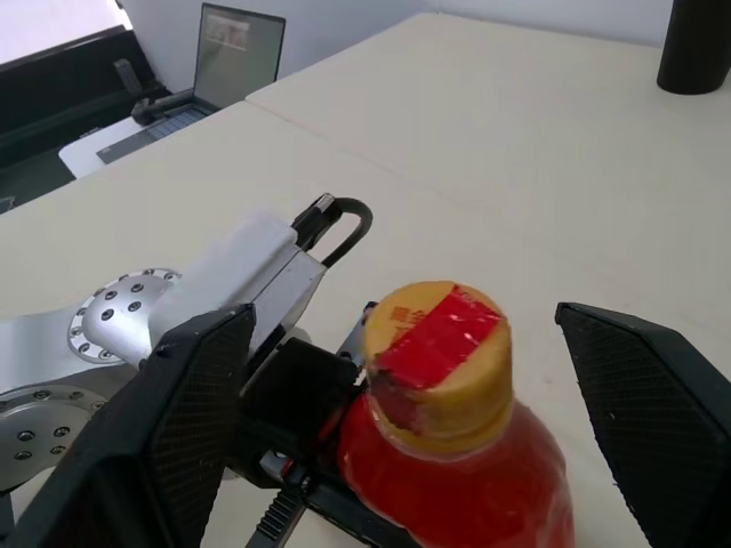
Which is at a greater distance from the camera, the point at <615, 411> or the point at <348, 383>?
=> The point at <348, 383>.
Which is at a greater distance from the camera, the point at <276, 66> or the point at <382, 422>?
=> The point at <276, 66>.
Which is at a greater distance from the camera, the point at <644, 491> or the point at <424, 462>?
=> The point at <424, 462>.
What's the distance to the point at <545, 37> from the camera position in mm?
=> Roughly 624 millimeters from the viewpoint.
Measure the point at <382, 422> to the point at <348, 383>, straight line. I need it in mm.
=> Looks like 58 millimeters.
